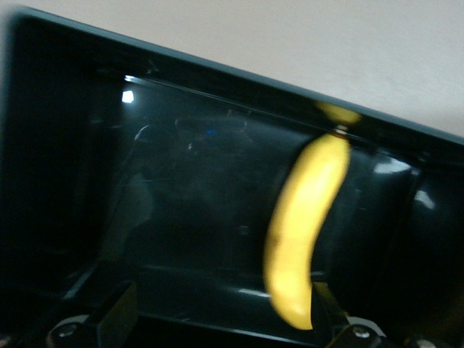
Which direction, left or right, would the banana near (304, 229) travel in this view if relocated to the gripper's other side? left
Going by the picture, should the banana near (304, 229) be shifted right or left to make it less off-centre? left
